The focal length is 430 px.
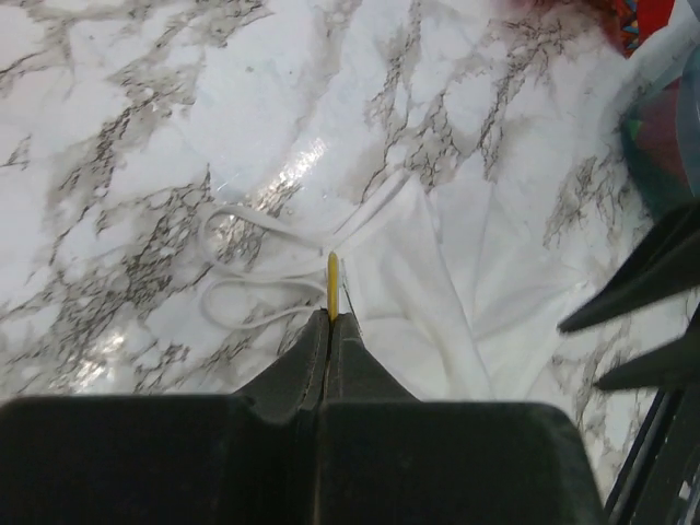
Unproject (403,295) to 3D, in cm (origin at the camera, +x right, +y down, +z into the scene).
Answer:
(3.4, 1.9, 29.0)

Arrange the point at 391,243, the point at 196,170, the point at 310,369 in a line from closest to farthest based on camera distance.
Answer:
the point at 310,369 → the point at 196,170 → the point at 391,243

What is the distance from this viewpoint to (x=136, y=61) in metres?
0.249

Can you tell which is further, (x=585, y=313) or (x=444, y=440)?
(x=585, y=313)

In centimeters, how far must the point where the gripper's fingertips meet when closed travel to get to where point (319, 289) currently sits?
12.9

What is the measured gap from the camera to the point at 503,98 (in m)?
0.370

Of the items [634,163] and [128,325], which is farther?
[634,163]

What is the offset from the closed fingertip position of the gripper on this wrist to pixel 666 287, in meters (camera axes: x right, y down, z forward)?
(0.126, -0.011, 0.012)

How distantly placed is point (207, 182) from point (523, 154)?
10.53 inches

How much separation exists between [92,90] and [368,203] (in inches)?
6.98

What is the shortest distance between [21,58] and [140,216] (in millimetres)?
100

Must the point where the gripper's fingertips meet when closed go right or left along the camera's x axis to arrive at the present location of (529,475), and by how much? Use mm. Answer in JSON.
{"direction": "right", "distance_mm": 19}

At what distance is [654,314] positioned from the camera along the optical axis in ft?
1.398

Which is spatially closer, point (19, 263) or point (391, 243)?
point (19, 263)

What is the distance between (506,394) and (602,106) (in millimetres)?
306

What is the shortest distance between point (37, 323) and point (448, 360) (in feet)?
0.769

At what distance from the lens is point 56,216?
22.4 centimetres

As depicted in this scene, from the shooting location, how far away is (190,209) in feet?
0.831

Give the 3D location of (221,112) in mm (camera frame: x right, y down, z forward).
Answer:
(-82, -97, 267)

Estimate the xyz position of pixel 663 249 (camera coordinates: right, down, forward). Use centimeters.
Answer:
(13.7, -0.8, 18.7)

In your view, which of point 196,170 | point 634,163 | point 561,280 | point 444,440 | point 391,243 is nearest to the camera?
point 444,440

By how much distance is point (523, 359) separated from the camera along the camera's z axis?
0.342 metres

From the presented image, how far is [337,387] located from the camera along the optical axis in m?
0.083

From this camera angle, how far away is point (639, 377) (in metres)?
0.181

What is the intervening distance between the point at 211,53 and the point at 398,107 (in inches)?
5.36

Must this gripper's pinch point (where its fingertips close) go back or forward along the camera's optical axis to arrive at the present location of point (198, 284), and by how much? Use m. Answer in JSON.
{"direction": "forward", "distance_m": 0.102}

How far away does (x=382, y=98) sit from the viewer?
1.042 feet
